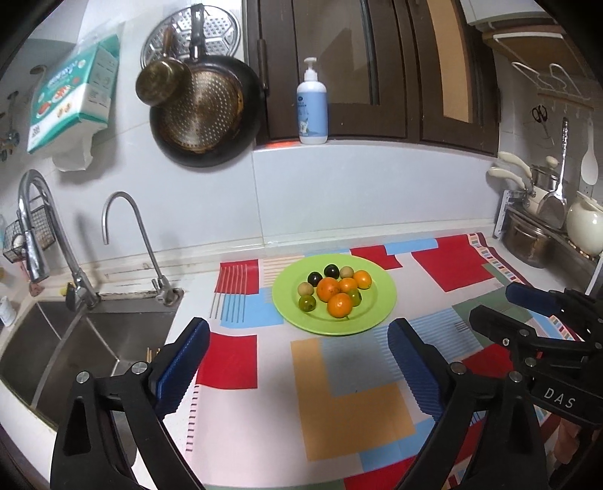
Taking the top-left corner as the origin, which would have the maximum y pixel coordinate, the soap bottle at 312,120 or the orange at 340,305?
the orange

Gust hitting the pan at 210,124 on its centre-facing side: would it move left or right in the photo?
left

